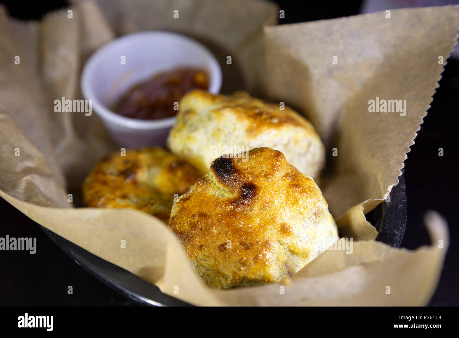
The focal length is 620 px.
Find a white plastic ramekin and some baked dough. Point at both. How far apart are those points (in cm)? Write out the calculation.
White plastic ramekin: at (136, 71), depth: about 35.2 cm
Baked dough: at (252, 220), depth: about 23.7 cm
Gap across the image: about 9.8 cm
Depth gap = 35.2 - 23.7 = 11.5 cm
Total distance = sqrt(gap across the image^2 + depth gap^2) = sqrt(9.8^2 + 11.5^2) = 15.1 cm
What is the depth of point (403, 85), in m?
0.270
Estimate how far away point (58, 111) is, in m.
0.327
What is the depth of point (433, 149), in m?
0.340
